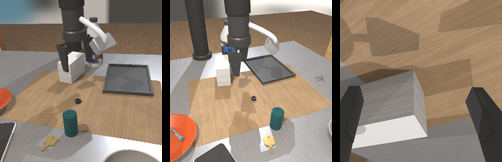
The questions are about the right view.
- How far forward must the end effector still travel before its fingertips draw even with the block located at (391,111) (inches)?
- 0.7 in
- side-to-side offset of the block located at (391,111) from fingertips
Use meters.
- Left 0.023 m
